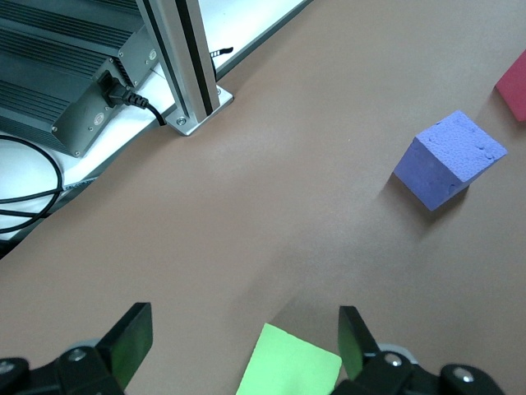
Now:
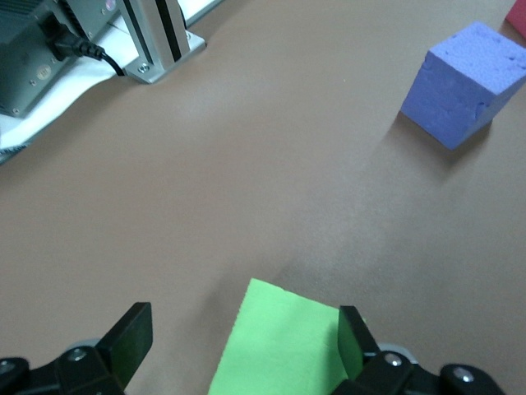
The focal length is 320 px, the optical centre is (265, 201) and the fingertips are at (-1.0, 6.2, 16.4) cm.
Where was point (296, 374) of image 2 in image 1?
out of view
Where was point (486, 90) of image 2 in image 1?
[456, 177]
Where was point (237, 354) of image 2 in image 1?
[251, 392]
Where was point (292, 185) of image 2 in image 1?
[299, 234]
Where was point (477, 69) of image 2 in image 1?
[451, 157]
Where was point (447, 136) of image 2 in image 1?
[428, 200]
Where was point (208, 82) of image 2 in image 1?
[234, 136]
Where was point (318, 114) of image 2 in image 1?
[324, 171]
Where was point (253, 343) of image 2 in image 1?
[267, 385]
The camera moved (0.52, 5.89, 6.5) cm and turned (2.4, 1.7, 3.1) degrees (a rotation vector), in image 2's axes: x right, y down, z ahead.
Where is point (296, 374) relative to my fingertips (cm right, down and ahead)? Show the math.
In image 1: out of view, so can't triangulate
Estimated depth ~ 14.2 cm
Right of the camera = (x - centre x) * depth / focal length = (296 - 265) * 14.2 / 320 = 1.4 cm
Down from the camera = (y - centre y) * depth / focal length = (374 - 201) * 14.2 / 320 = 7.7 cm
Offset = (right, down, depth) - fingertips = (1.4, 7.7, 14.2) - (-1.0, 6.2, 16.4) = (2.4, 1.5, -2.2) cm
Between the fingers? maybe
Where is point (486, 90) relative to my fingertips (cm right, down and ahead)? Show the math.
In image 1: (456, 177)
Lens distortion: small
Without the rotation = (456, 177) rotated by (-2.4, -1.7, -3.1) degrees = (442, 181)
Disparity in y = 181 - 90 = 91 px
Pixels from centre = 181 - 201 = -20 px
Depth = (focal length * move down - pixels from centre * move ahead) / disparity = (320 * 5.89 - (-20) * 6.5) / 91 = (1884.8 - (-130)) / 91 = 2014.8 / 91 = 22.1 cm
Right of the camera = (x - centre x) * depth / focal length = (486 - 265) * 22.1 / 320 = 15.3 cm
Down from the camera = (y - centre y) * depth / focal length = (90 - 201) * 22.1 / 320 = -7.7 cm
Offset = (right, down, depth) - fingertips = (15.3, -7.7, 22.1) - (-1.0, 6.2, 16.4) = (16.3, -13.9, 5.7) cm
Between the fingers? no
